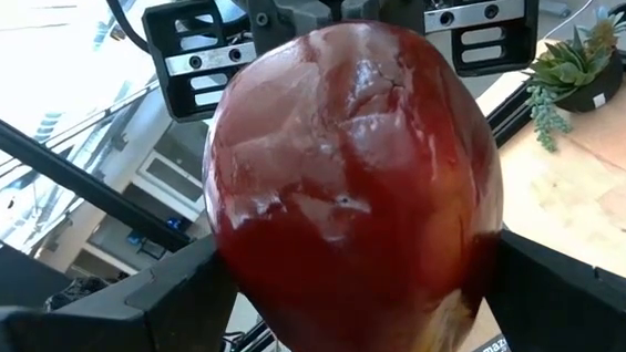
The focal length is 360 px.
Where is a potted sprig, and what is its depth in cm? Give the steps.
Pixel: (576, 74)
Edge pixels: (551, 44), (605, 102)
Span in the image = √((605 − 551)² + (102 − 44)²) = 79 px
Actual span ≈ 10.9 cm
Depth = focal length × actual span / span in the image = 360 × 10.9 / 79 = 49.7 cm
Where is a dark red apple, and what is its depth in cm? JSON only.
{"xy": [355, 195], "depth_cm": 6.6}
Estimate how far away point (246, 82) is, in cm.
8.1
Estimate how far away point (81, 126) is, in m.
4.04
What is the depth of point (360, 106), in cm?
6.9
